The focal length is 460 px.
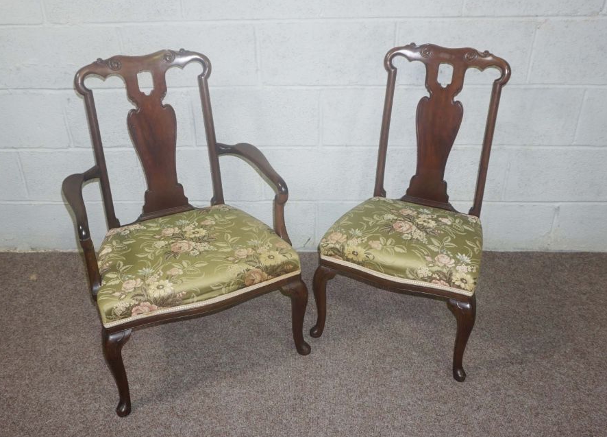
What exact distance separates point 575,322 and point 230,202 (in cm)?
157

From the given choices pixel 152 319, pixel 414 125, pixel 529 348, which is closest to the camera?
pixel 152 319

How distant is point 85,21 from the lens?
183 cm

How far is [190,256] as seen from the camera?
146 centimetres

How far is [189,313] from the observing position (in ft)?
4.59

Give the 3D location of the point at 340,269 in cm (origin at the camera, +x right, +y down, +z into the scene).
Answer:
(13, 18, 160)

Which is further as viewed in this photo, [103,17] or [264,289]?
[103,17]

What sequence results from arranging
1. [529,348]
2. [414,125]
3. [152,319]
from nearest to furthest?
[152,319] < [529,348] < [414,125]

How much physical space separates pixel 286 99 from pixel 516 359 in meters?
1.37

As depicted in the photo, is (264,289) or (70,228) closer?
(264,289)

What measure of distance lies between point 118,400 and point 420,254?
1114mm

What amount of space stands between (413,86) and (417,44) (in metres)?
0.17

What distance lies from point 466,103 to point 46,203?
2.00 meters

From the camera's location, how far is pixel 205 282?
139 centimetres

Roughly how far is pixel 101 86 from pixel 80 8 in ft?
0.98

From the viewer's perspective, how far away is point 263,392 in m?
1.57

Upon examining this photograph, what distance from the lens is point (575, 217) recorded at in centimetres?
223

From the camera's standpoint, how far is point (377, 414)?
149 cm

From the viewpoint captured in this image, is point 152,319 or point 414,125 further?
point 414,125

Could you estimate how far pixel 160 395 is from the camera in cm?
157

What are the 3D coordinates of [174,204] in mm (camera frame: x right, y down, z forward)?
(-495, -53, 1770)

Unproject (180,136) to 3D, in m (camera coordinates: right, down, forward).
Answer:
(-0.55, -0.36, 2.05)

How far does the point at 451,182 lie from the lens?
2.16 meters
